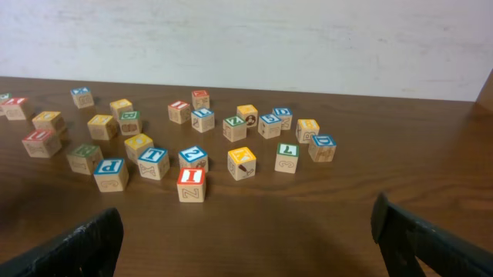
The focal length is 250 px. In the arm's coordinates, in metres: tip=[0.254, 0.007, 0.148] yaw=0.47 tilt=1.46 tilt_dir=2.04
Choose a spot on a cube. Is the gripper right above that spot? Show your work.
Cube: at (242, 160)
Going straight down, the gripper lands: below the picture
Offset right in the picture ≈ -0.001 m
Offset up in the picture ≈ 0.203 m
Picture right, in the arm's axes = (cos(yaw), sin(yaw)) = (cos(0.47), sin(0.47)) = (0.892, 0.453)
Picture up, in the arm's axes = (-sin(yaw), cos(yaw)) = (-0.453, 0.892)
Move = offset right · picture right + offset up · picture up = -0.001 · (0.892, 0.453) + 0.203 · (-0.453, 0.892) = (-0.093, 0.181) m
Goal = tip + move = (0.254, 0.007) + (-0.093, 0.181) = (0.161, 0.188) m
Distance to move = √((-0.093)² + 0.181²) = 0.203 m
Lined up (within 0.02 m)? 0.203 ≥ 0.02, so no
